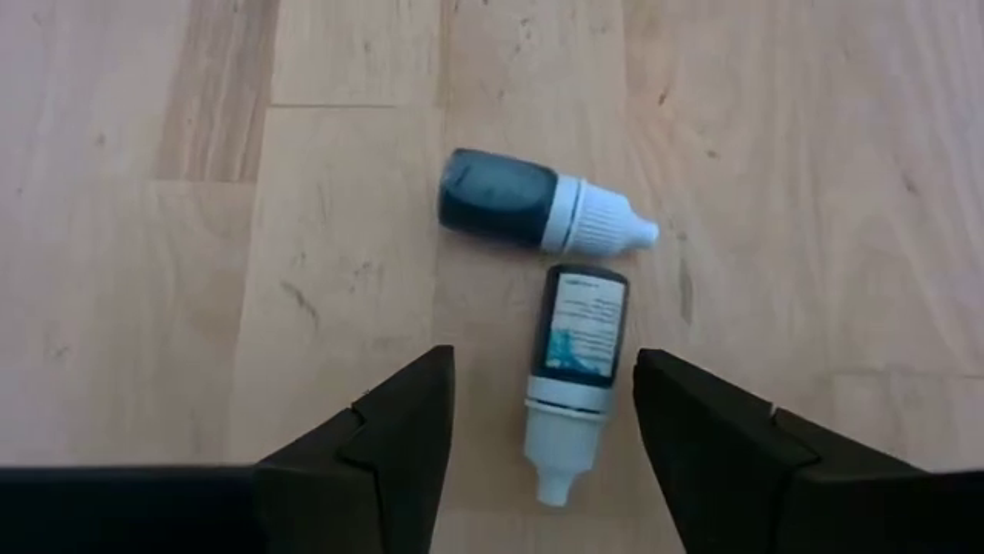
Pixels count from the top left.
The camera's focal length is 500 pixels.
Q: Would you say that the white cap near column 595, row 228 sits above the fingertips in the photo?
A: yes
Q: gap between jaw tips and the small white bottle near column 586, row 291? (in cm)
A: roughly 1.9 centimetres
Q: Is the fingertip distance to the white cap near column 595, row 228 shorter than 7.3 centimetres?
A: yes
